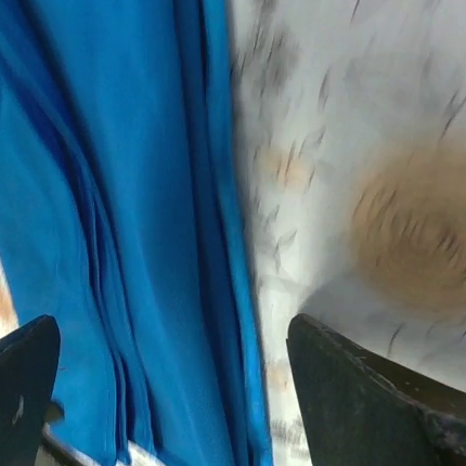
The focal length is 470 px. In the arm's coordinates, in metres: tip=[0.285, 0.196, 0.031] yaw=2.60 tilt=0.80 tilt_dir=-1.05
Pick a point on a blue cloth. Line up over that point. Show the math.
Blue cloth: at (83, 83)
Going straight down, the gripper lands at: (211, 297)
Error right in the picture ≈ -0.058 m
Error up in the picture ≈ 0.065 m
Picture right, in the arm's axes = (cos(yaw), sin(yaw)) = (cos(2.60), sin(2.60)) = (-0.857, 0.516)
Picture up, in the arm's axes = (-sin(yaw), cos(yaw)) = (-0.516, -0.857)
Move = error right × picture right + error up × picture up = -0.058 × (-0.857, 0.516) + 0.065 × (-0.516, -0.857) = (0.016, -0.086) m
Target = tip + move = (0.285, 0.196) + (0.016, -0.086) = (0.301, 0.110) m
Length of the move = √(0.016² + (-0.086)²) = 0.087 m
Lined up already (within 0.02 m)? 0.087 ≥ 0.02, so no
